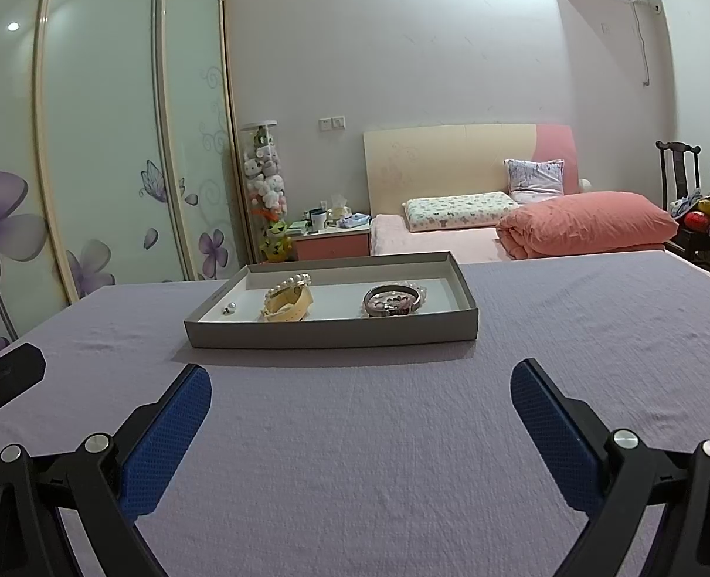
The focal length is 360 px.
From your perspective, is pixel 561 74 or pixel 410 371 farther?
pixel 561 74

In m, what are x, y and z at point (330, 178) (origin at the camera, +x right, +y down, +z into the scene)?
(-0.160, -0.718, 2.297)

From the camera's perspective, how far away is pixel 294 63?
2.028 m

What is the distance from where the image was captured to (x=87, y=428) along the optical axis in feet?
0.832

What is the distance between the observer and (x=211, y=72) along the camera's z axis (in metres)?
1.846

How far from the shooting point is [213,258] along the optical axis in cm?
192.3

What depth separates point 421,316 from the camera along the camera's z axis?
0.345 meters

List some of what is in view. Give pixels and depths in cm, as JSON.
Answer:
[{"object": "grey tray", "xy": [333, 335], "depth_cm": 36.3}, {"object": "lilac cloth", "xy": [363, 467], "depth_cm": 22.2}]

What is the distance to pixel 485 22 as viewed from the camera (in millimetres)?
1820

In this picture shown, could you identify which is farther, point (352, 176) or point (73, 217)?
point (352, 176)

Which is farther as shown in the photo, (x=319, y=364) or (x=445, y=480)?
(x=319, y=364)

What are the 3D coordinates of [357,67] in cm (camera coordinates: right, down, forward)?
(1.4, -141.4, 202.1)

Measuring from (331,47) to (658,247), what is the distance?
7.132ft

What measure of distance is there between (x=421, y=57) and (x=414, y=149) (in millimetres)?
636

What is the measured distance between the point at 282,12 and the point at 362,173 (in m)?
1.297

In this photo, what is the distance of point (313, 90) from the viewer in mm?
2093

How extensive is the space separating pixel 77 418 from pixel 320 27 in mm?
2483

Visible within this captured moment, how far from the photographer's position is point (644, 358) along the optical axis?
258mm
